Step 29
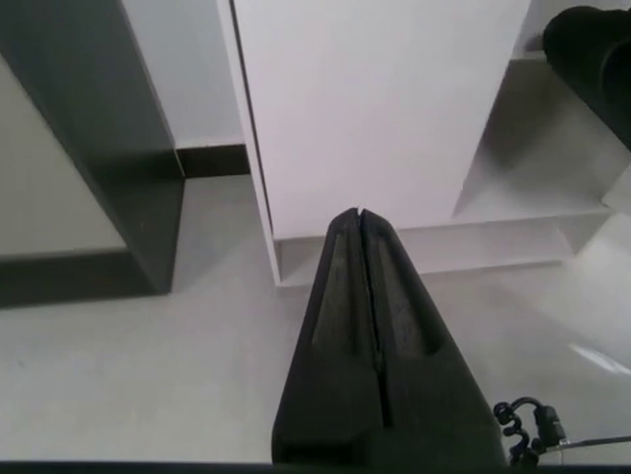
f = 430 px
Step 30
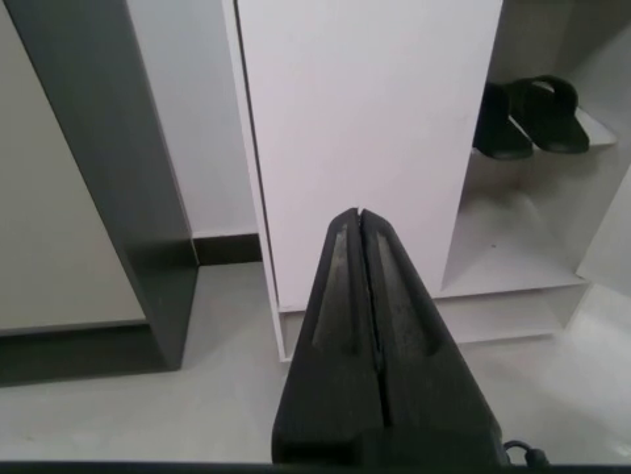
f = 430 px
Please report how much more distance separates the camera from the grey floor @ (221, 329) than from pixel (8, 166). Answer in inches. 10.1 in.
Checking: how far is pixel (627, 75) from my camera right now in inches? 17.5 in.
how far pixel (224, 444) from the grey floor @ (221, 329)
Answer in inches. 6.6 in.
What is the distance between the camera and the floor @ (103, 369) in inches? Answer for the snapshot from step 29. 20.0 in.
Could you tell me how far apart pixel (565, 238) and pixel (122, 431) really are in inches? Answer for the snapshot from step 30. 24.3 in.
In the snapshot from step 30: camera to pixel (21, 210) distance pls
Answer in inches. 16.0 in.
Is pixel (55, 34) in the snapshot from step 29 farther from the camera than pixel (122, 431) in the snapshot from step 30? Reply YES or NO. NO.
